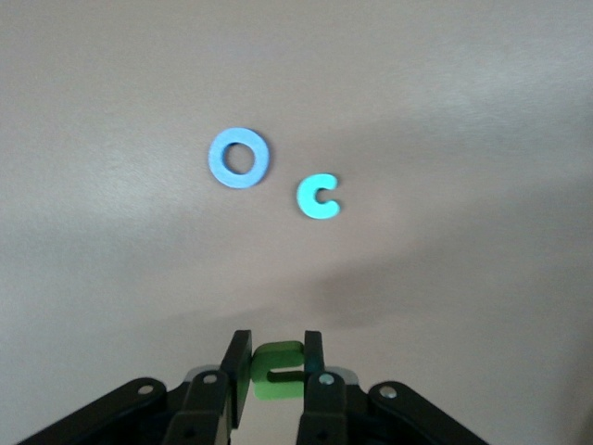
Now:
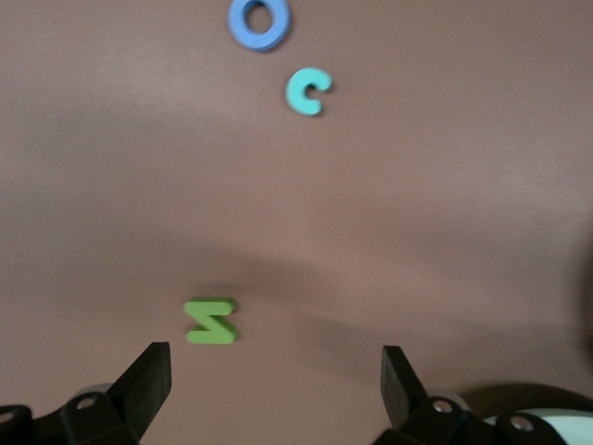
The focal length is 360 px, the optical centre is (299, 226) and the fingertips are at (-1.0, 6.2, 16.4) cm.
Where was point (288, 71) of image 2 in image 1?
[291, 186]
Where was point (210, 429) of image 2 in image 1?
out of view
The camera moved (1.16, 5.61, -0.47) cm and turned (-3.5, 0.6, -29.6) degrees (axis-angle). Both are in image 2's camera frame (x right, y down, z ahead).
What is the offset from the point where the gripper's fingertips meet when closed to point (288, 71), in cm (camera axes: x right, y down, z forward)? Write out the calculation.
Same point in image 1: (291, 186)
Lens distortion: small
Corrected for the turn = (291, 186) rotated by (3.5, -0.6, 29.6) degrees = (314, 165)
Parallax in y = 165 - 71 = 94 px
Pixels from centre = 165 - 226 = -61 px
Depth = (focal length · move down - pixels from centre · move ahead) / parallax = (360 · 5.61 - (-61) · (-0.47)) / 94 = (2019.6 - 28.67) / 94 = 1990.93 / 94 = 21.2 cm
Right of the camera = (x - centre x) · depth / focal length = (288 - 299) · 21.2 / 360 = -0.6 cm
Down from the camera = (y - centre y) · depth / focal length = (71 - 226) · 21.2 / 360 = -9.1 cm
From the fingertips = (right, down, depth) - fingertips = (-0.6, -9.1, 21.2) - (-1.0, 6.2, 16.4) = (0.4, -15.3, 4.8) cm
Between the fingers? no
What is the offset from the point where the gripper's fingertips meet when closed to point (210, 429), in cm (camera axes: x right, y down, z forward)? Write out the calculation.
Same point in image 1: out of view, so can't triangulate
Depth ≈ 26.0 cm
Right of the camera ≈ -6.5 cm
Down from the camera ≈ 14.8 cm
From the fingertips = (right, down, depth) - fingertips = (-6.5, 14.8, 26.0) - (-1.0, 6.2, 16.4) = (-5.5, 8.6, 9.6) cm
Between the fingers? no
